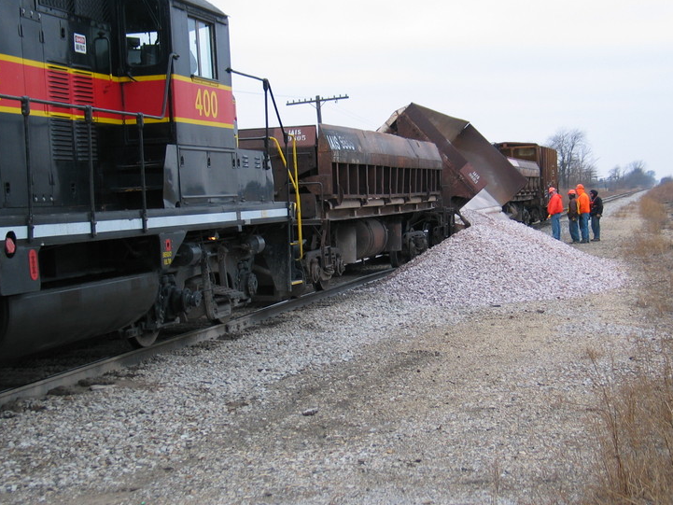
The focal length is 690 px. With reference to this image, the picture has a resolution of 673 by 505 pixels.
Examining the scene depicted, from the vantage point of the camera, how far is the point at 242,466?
4427 mm

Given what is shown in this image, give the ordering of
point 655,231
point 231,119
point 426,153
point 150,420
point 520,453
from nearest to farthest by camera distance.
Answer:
point 520,453 < point 150,420 < point 231,119 < point 426,153 < point 655,231

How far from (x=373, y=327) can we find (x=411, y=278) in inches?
120

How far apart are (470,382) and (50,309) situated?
3583 mm

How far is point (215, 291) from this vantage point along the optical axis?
26.2 ft

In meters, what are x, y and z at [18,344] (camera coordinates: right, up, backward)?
(-2.48, -0.72, -5.40)

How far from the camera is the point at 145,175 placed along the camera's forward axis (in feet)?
23.3

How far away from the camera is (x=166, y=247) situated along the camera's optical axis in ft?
22.2

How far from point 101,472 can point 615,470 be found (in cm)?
311

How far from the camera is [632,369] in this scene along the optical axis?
6217 mm

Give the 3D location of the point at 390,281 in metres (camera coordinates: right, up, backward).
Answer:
(0.93, -0.50, -11.87)

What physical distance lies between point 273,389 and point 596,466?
3.10m

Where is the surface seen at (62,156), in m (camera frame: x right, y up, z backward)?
(-2.58, 0.90, -6.53)

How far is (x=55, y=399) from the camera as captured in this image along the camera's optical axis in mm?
5756

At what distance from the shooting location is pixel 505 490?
3823 millimetres

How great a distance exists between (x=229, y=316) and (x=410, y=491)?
498 cm

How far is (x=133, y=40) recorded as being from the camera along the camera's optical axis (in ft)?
23.6

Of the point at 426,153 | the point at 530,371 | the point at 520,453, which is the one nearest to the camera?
the point at 520,453

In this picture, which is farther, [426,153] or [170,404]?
[426,153]

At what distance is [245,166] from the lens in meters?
8.70

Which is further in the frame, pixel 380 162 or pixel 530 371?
pixel 380 162

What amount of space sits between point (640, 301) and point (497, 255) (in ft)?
12.0

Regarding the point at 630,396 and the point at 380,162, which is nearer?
the point at 630,396
